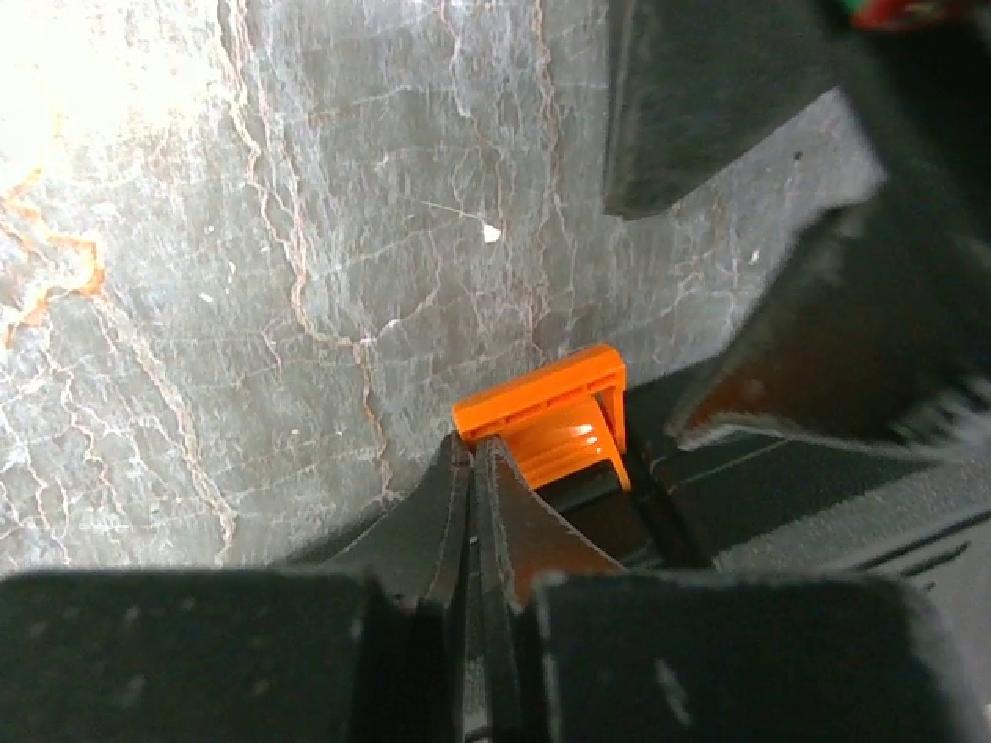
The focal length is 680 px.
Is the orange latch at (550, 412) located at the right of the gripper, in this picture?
yes
